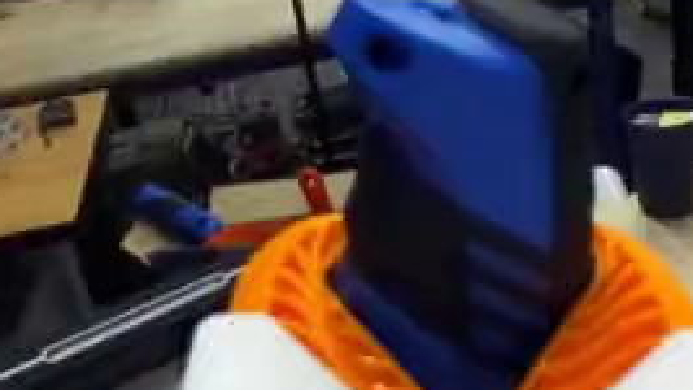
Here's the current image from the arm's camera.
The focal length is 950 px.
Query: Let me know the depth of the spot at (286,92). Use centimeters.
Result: around 314.9cm
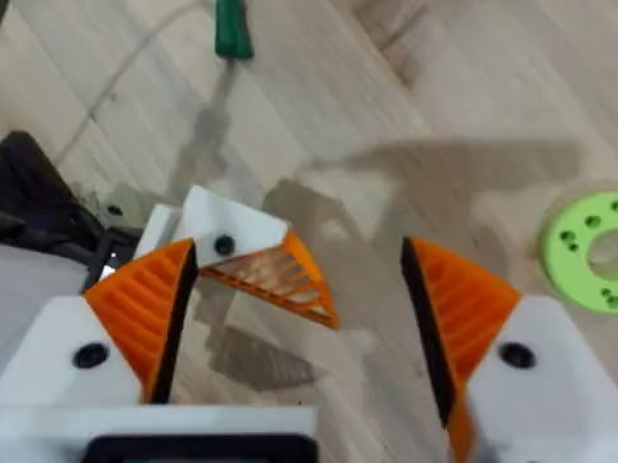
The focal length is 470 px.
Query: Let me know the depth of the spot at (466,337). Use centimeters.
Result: around 13.2cm
